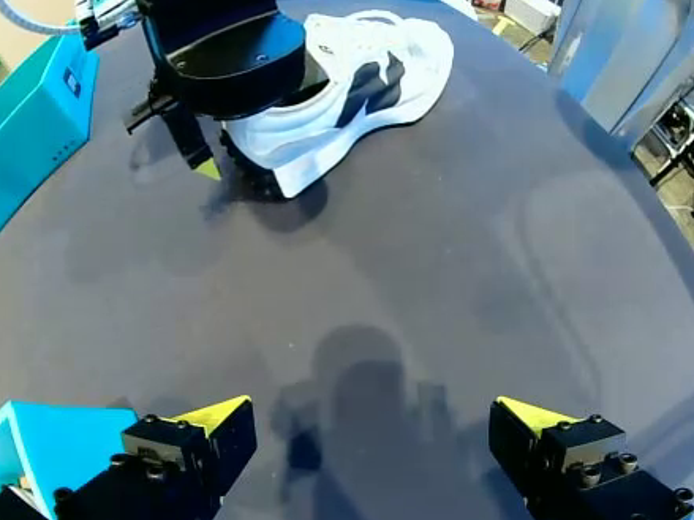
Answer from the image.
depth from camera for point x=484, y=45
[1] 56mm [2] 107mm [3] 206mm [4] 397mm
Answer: [4] 397mm
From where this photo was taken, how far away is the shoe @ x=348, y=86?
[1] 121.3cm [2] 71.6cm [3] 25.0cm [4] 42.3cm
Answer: [3] 25.0cm
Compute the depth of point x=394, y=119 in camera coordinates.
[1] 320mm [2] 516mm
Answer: [1] 320mm
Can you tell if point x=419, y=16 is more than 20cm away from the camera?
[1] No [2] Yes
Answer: [2] Yes
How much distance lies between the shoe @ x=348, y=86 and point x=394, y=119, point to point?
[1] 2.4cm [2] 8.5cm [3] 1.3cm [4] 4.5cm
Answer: [2] 8.5cm
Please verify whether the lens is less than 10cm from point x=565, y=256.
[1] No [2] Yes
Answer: [1] No
